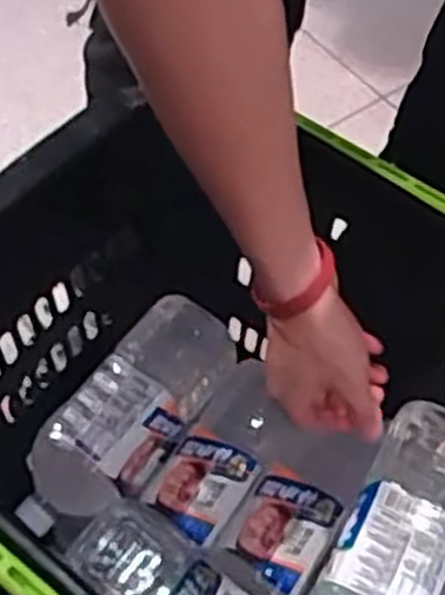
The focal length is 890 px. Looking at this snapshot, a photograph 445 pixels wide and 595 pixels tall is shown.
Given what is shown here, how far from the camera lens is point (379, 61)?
134.6 cm

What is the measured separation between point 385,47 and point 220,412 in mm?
759

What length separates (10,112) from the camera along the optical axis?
130.0cm

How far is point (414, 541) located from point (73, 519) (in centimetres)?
28.0

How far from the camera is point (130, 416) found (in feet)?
2.45

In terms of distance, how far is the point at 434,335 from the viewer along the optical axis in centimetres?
70.1

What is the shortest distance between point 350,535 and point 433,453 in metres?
0.10

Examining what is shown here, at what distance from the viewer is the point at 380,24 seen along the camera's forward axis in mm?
1346

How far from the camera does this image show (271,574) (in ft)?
2.40

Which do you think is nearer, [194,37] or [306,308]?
[194,37]

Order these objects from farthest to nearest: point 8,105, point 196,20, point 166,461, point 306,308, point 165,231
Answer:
point 8,105
point 166,461
point 165,231
point 306,308
point 196,20

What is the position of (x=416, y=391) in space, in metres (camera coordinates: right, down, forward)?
(0.159, 0.076, 0.735)

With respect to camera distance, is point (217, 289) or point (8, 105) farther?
point (8, 105)

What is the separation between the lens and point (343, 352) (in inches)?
22.90

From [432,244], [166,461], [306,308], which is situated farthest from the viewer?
[166,461]

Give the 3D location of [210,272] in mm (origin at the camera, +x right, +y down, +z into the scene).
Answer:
(-11, -23, 798)

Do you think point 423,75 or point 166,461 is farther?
point 166,461

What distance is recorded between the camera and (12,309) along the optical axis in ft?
2.15

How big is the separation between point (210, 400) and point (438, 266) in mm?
259

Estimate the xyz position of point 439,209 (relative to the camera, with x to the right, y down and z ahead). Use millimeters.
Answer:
(154, -62, 624)

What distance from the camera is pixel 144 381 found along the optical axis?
30.04 inches

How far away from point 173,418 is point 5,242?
24.8 centimetres

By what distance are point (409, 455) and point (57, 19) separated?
3.310ft
